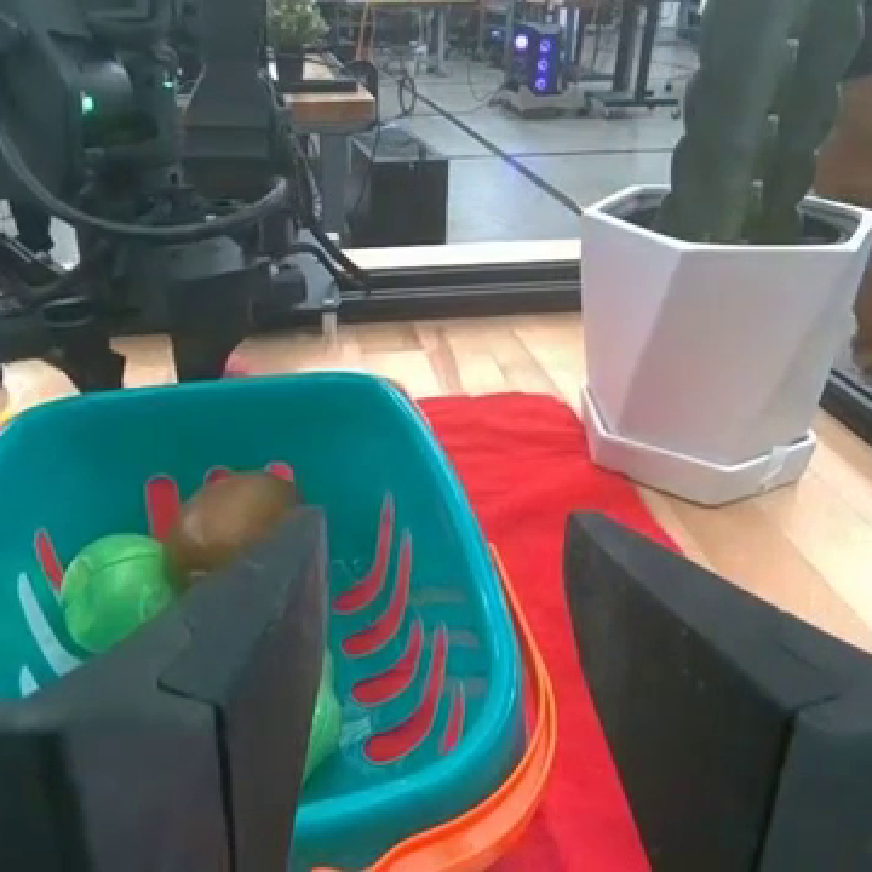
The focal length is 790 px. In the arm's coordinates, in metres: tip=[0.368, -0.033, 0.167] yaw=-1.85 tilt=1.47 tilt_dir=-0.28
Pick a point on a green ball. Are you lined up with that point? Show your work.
Green ball: at (115, 592)
Going straight down, the gripper lands: below the image
Offset right in the image ≈ -0.109 m
Offset up in the image ≈ 0.154 m
Image right, in the arm's axes = (cos(yaw), sin(yaw)) = (cos(-1.85), sin(-1.85)) = (-0.276, -0.961)
Image up, in the arm's axes = (-sin(yaw), cos(yaw)) = (0.961, -0.276)
Move = offset right × image right + offset up × image up = -0.109 × (-0.276, -0.961) + 0.154 × (0.961, -0.276) = (0.178, 0.062) m
New position = tip + move = (0.368, -0.033) + (0.178, 0.062) = (0.546, 0.029) m
Distance to move = √(0.178² + 0.062²) = 0.188 m
Lined up (within 0.02 m)? 0.188 ≥ 0.02, so no
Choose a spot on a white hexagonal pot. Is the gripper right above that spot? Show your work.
White hexagonal pot: at (718, 318)
Going straight down, the gripper lands: below the image
Offset right in the image ≈ 0.153 m
Offset up in the image ≈ 0.267 m
Image right, in the arm's axes = (cos(yaw), sin(yaw)) = (cos(-1.85), sin(-1.85)) = (-0.276, -0.961)
Image up, in the arm's axes = (-sin(yaw), cos(yaw)) = (0.961, -0.276)
Move = offset right × image right + offset up × image up = 0.153 × (-0.276, -0.961) + 0.267 × (0.961, -0.276) = (0.214, -0.221) m
New position = tip + move = (0.368, -0.033) + (0.214, -0.221) = (0.582, -0.254) m
Distance to move = √(0.214² + (-0.221)²) = 0.308 m
Lined up (within 0.02 m)? 0.308 ≥ 0.02, so no
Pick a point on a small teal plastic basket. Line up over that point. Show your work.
Small teal plastic basket: at (93, 463)
Going straight down, the gripper lands: below the image
Offset right in the image ≈ -0.131 m
Offset up in the image ≈ 0.211 m
Image right, in the arm's axes = (cos(yaw), sin(yaw)) = (cos(-1.85), sin(-1.85)) = (-0.276, -0.961)
Image up, in the arm's axes = (-sin(yaw), cos(yaw)) = (0.961, -0.276)
Move = offset right × image right + offset up × image up = -0.131 × (-0.276, -0.961) + 0.211 × (0.961, -0.276) = (0.239, 0.068) m
New position = tip + move = (0.368, -0.033) + (0.239, 0.068) = (0.607, 0.035) m
Distance to move = √(0.239² + 0.068²) = 0.248 m
Lined up to begin with (within 0.02 m)? 0.248 ≥ 0.02, so no
